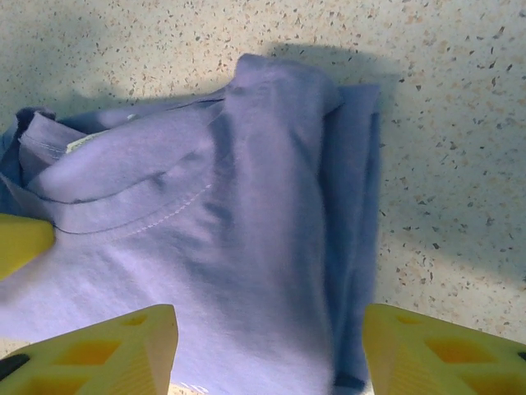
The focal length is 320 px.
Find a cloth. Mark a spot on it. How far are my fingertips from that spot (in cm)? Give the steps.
Where the fingertips would meet: at (269, 320), depth ≈ 9.3 cm
Cloth: at (223, 206), depth ≈ 14.4 cm
Forward = object depth − fingertip depth = 14.4 − 9.3 = 5.1 cm
Right of the fingertips ≈ -1.9 cm
Down from the fingertips ≈ -3.2 cm
Total distance = √(forward² + right² + down²) = √(5.1² + (-1.9)² + (-3.2)²) = 6.3 cm
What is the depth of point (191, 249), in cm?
14.5
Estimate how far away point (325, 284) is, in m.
0.145
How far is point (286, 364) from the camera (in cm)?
12.5
